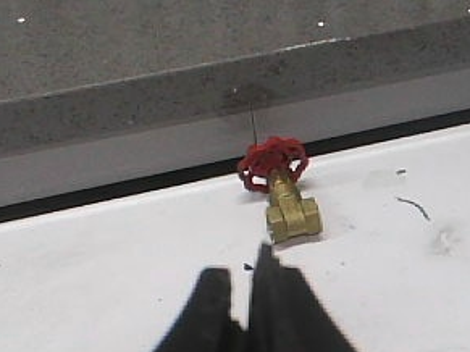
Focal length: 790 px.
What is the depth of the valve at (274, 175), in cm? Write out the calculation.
Actual size: about 7.2 cm
Edges: (266, 138), (289, 238)
Size in pixels = sqrt((289 - 266)^2 + (238 - 138)^2) = 103 px
Depth = focal length * actual size / size in pixels = 790 * 7.2 / 103 = 55.2 cm
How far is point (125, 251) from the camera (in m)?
0.543
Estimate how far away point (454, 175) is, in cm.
57.5
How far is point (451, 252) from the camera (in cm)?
50.4
